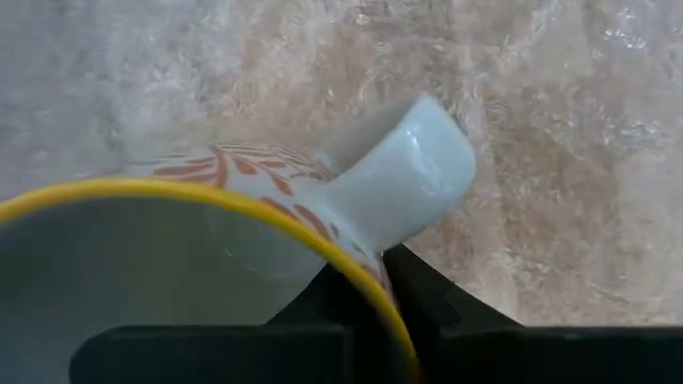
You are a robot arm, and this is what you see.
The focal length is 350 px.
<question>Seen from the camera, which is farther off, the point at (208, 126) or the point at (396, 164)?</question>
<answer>The point at (208, 126).</answer>
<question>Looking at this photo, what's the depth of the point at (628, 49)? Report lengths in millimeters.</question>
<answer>Roughly 144 mm.</answer>
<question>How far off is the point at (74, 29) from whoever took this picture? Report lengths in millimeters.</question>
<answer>Roughly 183 mm.</answer>
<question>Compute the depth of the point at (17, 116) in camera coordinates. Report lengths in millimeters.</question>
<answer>Roughly 190 mm.</answer>
